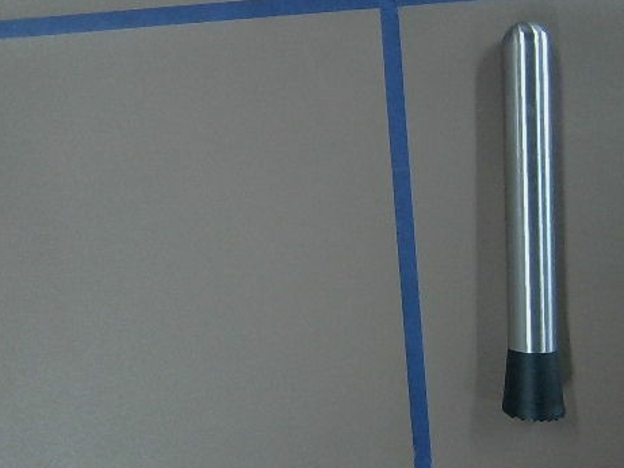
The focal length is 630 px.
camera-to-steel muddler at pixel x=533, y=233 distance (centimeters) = 33.6
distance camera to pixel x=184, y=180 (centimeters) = 34.9
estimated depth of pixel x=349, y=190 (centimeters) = 34.9
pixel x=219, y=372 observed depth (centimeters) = 35.8
